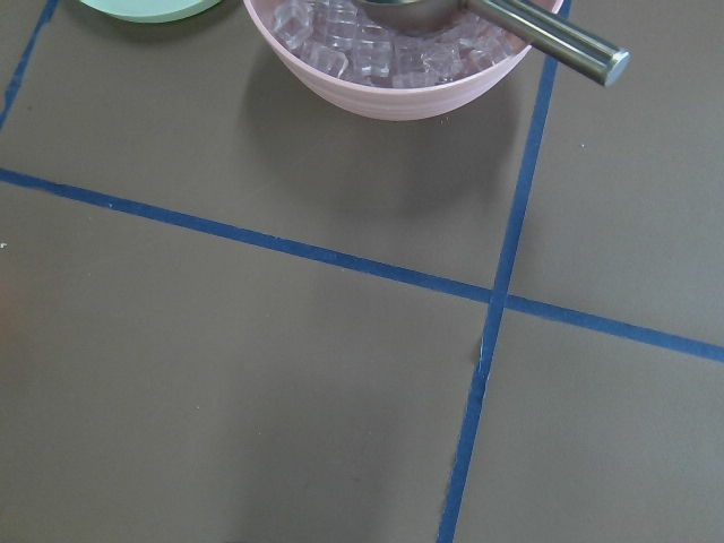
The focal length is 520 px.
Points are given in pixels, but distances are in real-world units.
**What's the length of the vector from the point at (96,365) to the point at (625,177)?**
About 394 mm.

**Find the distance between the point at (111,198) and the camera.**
About 387 mm.

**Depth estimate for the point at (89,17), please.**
About 421 mm.

